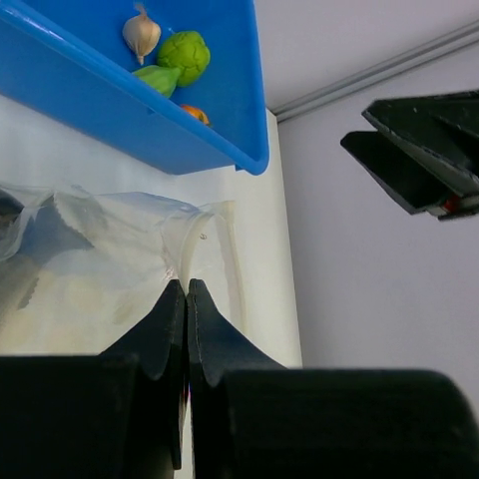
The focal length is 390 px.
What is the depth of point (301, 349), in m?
0.759
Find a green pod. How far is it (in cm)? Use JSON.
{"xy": [162, 79], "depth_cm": 47.7}
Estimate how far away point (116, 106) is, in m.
0.352
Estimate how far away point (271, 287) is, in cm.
70.2
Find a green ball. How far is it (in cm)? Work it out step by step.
Position in the image: (184, 50)
Endpoints: (168, 38), (202, 73)
Size in pixels = √((202 - 168)² + (73 - 38)²) = 49 px
Actual size ≈ 6.4 cm
Depth = focal length × actual size / size in pixels = 390 × 6.4 / 49 = 50.9 cm
